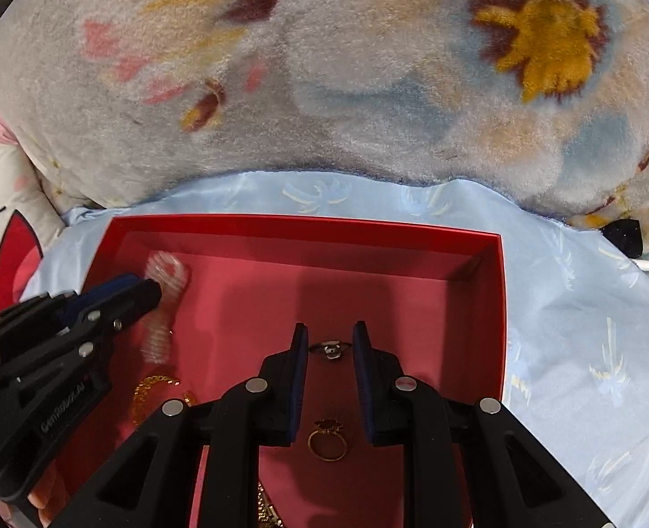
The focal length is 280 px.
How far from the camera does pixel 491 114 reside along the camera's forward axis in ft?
0.352

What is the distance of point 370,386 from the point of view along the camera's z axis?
7.7 centimetres

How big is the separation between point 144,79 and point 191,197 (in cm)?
12.8

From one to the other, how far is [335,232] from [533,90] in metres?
0.122

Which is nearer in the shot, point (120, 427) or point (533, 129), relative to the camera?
point (533, 129)

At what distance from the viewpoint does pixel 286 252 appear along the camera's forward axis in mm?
150

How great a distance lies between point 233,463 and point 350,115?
0.529 ft

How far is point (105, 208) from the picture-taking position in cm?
30.6

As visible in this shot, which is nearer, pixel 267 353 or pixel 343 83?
pixel 343 83

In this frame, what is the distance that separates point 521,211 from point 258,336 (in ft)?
0.606

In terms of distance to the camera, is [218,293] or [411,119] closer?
[411,119]

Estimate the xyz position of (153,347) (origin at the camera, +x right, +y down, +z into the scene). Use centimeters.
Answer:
(-11.7, 5.7, 15.7)

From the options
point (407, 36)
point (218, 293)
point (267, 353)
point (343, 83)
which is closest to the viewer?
point (407, 36)

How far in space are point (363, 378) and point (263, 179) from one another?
17.1cm

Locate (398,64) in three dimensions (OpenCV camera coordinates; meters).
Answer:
(0.033, -0.092, 0.100)

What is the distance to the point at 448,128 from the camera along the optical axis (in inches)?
4.99

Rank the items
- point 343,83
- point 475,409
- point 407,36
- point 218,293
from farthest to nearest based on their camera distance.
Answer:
point 218,293 > point 343,83 > point 407,36 > point 475,409

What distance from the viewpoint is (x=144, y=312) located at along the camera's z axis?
12.0cm

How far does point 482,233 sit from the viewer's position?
9.6 centimetres

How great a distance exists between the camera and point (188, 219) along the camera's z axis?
0.464 ft

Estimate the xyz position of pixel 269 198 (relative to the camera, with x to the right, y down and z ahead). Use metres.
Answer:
(-0.041, -0.050, 0.203)

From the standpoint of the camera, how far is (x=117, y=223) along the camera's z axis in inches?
6.40

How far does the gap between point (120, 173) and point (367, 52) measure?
10.88 inches
